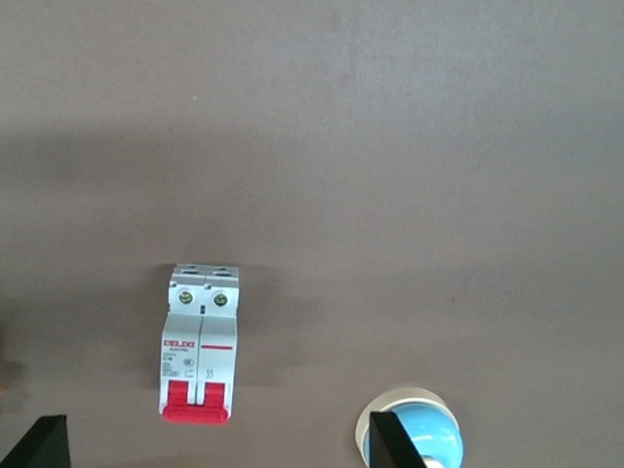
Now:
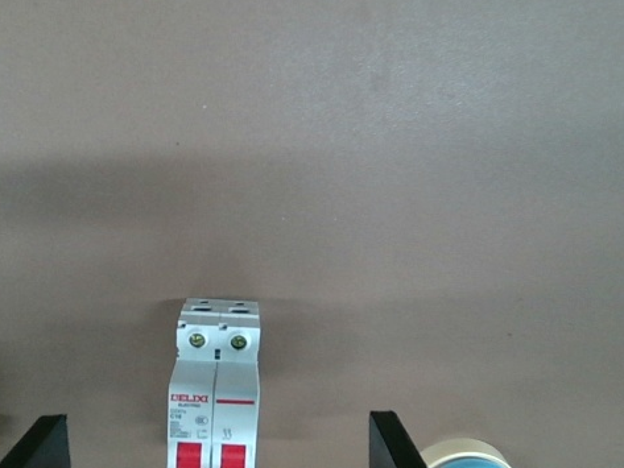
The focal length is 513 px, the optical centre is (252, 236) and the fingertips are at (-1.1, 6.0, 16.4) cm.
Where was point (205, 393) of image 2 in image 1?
[192, 340]
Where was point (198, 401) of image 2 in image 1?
[186, 346]
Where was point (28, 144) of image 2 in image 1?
[39, 126]
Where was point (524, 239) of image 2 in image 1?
[468, 218]
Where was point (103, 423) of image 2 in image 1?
[103, 370]
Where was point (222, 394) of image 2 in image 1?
[206, 341]
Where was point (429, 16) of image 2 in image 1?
[391, 23]
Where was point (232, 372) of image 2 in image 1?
[215, 324]
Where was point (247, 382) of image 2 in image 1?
[227, 332]
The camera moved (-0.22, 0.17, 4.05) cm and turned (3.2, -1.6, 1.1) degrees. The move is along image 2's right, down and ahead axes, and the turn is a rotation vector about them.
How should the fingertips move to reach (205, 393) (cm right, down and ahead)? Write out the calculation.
In image 1: (192, 340)
Lens distortion: small
Without the rotation = (192, 340) rotated by (-3.2, 1.6, -1.1) degrees = (208, 371)
Disparity in y = 371 - 393 = -22 px
Pixels from centre = 371 - 236 = 135 px
Depth = (focal length * move down - pixels from centre * move ahead) / disparity = (513 * 0.17 - 135 * 4.05) / (-22) = (87.21 - 546.75) / (-22) = -459.54 / (-22) = 20.9 cm
Right of the camera = (x - centre x) * depth / focal length = (205 - 252) * 20.9 / 513 = -1.9 cm
Down from the camera = (y - centre y) * depth / focal length = (393 - 236) * 20.9 / 513 = 6.4 cm
From the fingertips = (right, down, depth) - fingertips = (-1.9, 6.4, 20.9) - (-1.1, 6.0, 16.4) = (-0.8, 0.4, 4.5) cm
Would the fingertips close on that exact spot? no
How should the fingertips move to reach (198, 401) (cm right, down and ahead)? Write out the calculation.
In image 1: (186, 346)
Lens distortion: small
Without the rotation = (186, 346) rotated by (-3.2, 1.6, -1.1) degrees = (202, 377)
Disparity in y = 377 - 401 = -24 px
Pixels from centre = 377 - 236 = 141 px
Depth = (focal length * move down - pixels from centre * move ahead) / disparity = (513 * 0.17 - 141 * 4.05) / (-24) = (87.21 - 571.05) / (-24) = -483.84 / (-24) = 20.2 cm
Right of the camera = (x - centre x) * depth / focal length = (198 - 252) * 20.2 / 513 = -2.1 cm
Down from the camera = (y - centre y) * depth / focal length = (401 - 236) * 20.2 / 513 = 6.5 cm
From the fingertips = (right, down, depth) - fingertips = (-2.1, 6.5, 20.2) - (-1.1, 6.0, 16.4) = (-1.0, 0.5, 3.8) cm
Would the fingertips close on that exact spot? no
